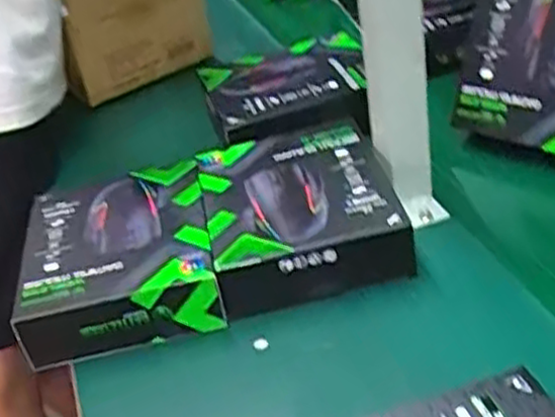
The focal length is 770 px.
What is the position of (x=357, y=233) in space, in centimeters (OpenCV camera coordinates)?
(6.1, 1.9, 59.5)

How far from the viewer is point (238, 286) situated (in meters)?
0.59

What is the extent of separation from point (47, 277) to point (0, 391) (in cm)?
43.0

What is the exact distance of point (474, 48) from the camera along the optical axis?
73.6 centimetres

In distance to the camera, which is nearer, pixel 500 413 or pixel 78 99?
pixel 500 413

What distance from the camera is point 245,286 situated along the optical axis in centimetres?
59.4

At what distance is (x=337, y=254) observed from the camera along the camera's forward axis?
597mm

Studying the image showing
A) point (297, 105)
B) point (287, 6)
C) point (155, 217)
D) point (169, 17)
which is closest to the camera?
point (155, 217)

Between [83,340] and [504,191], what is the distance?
17.37 inches

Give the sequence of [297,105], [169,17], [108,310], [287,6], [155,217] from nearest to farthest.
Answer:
[108,310]
[155,217]
[297,105]
[169,17]
[287,6]

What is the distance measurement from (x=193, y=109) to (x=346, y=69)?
20.4 centimetres

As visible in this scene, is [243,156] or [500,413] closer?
[500,413]

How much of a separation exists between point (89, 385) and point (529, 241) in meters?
0.44

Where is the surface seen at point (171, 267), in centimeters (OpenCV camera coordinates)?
(-8.2, 4.6, 59.4)

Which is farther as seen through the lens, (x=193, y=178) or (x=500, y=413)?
(x=193, y=178)

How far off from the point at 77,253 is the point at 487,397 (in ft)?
1.19

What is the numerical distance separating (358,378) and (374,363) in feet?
0.06

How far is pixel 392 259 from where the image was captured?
0.61m

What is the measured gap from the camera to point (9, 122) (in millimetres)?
752

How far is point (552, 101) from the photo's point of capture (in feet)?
2.28

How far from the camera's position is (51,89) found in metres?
0.80

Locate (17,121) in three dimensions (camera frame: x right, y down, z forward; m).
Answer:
(-0.257, -0.086, 0.759)

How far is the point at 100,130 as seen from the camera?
89.7cm
